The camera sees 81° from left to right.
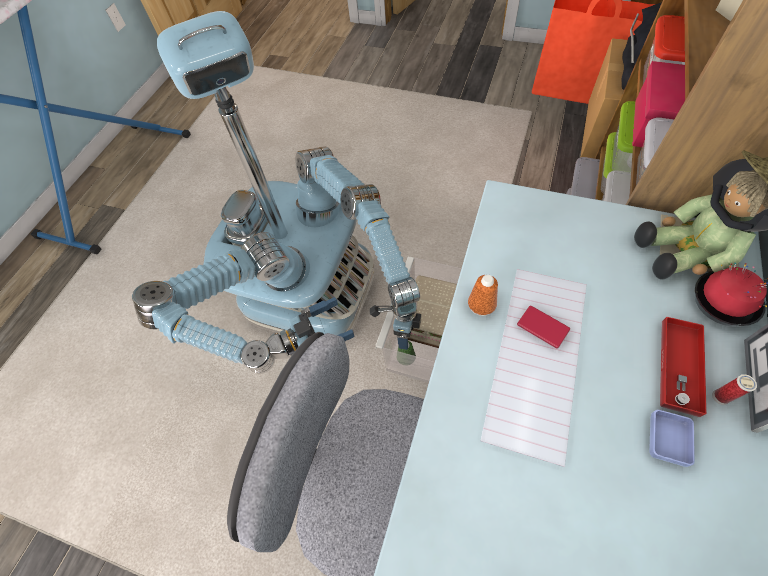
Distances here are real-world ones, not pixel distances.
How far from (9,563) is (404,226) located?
6.341 ft

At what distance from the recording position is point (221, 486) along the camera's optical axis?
5.253 feet

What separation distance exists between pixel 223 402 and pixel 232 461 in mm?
231

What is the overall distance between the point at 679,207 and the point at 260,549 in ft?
3.979

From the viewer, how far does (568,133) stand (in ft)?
7.917

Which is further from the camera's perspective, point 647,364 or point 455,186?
point 455,186

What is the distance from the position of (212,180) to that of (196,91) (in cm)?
145.3

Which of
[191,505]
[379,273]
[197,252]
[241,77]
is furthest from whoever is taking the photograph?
[197,252]

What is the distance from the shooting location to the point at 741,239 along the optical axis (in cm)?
95.3

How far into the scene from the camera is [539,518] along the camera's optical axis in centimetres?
81.3

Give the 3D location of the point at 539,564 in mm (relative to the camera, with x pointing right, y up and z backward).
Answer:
(267, -475, -777)

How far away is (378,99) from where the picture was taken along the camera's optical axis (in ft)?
8.725

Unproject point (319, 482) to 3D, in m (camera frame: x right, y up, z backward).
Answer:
(-0.153, -0.461, -1.071)

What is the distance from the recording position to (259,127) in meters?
2.600

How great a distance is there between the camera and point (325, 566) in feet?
3.244

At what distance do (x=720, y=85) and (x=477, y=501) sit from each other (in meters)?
0.923

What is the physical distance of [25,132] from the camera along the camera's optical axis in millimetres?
2178

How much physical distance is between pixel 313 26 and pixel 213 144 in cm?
124.6

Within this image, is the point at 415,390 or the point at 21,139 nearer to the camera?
the point at 415,390

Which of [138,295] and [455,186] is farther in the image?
[455,186]

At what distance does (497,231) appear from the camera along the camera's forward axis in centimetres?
115.1

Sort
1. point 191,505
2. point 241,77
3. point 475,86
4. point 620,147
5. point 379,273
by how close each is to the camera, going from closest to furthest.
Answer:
point 241,77
point 620,147
point 191,505
point 379,273
point 475,86

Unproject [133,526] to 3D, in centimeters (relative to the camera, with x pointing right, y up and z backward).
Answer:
(-86.0, -81.9, -155.3)
